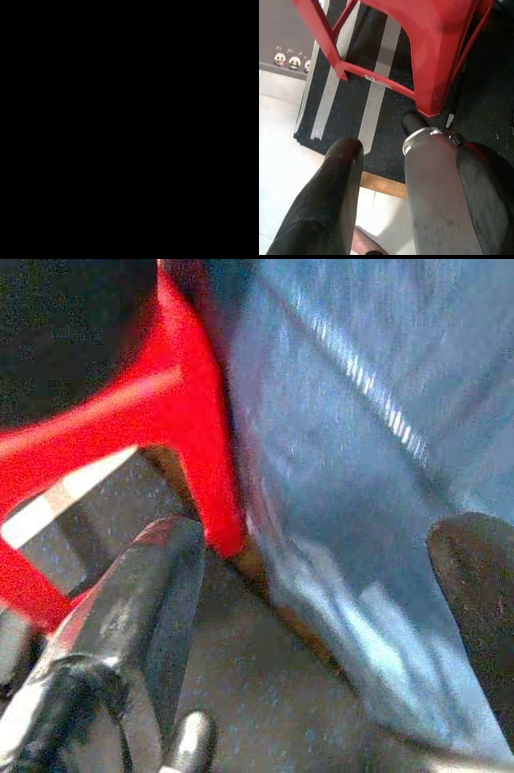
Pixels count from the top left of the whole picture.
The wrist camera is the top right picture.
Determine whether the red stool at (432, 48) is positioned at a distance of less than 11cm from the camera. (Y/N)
N
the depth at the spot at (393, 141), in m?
0.656m.
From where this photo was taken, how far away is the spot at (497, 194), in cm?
6.3cm or so.
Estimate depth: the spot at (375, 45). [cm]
Its depth is about 67.1cm.
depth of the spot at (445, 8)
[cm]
About 21.2cm from the camera.
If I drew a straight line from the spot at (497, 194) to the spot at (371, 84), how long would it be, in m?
Around 0.603m.
